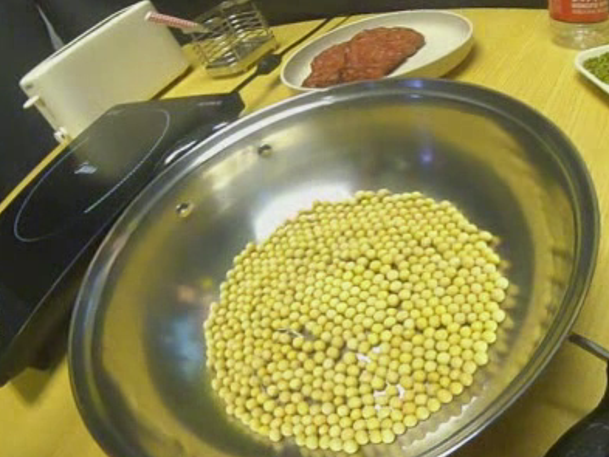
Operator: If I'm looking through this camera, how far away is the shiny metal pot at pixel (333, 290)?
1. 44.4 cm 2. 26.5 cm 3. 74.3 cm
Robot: 2. 26.5 cm
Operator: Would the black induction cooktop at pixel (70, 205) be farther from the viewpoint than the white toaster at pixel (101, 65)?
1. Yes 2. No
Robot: 2. No
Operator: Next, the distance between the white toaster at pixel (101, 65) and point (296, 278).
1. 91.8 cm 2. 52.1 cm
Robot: 2. 52.1 cm
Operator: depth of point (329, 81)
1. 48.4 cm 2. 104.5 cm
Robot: 1. 48.4 cm
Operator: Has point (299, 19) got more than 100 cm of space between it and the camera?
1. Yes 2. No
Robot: 2. No
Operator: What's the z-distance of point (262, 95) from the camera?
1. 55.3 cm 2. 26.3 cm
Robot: 1. 55.3 cm
